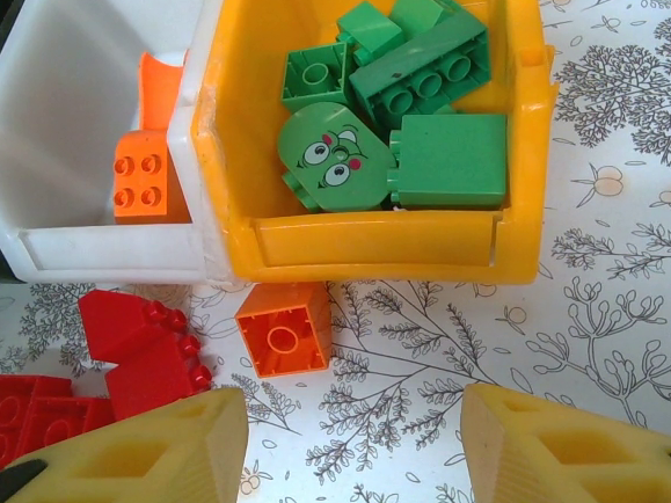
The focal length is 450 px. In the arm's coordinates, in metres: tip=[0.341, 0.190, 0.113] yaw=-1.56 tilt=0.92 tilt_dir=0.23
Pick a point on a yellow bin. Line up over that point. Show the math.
Yellow bin: pixel (380, 261)
Going straight down, the gripper lands at: (421, 427)
Gap right in the picture: about -0.005 m
Gap up in the picture: about 0.057 m
Picture right, in the arm's axes = (cos(yaw), sin(yaw)) = (cos(-1.56), sin(-1.56)) = (0.011, -1.000)
Picture up, in the arm's axes = (-sin(yaw), cos(yaw)) = (1.000, 0.011)
Move = gap right * picture right + gap up * picture up = -0.005 * (0.011, -1.000) + 0.057 * (1.000, 0.011) = (0.057, 0.006) m
Goal = tip + move = (0.341, 0.190) + (0.057, 0.006) = (0.398, 0.196) m
Distance to move = sqrt(0.057^2 + 0.006^2) = 0.057 m
Lined up before moving (within 0.02 m)? 0.057 >= 0.02, so no
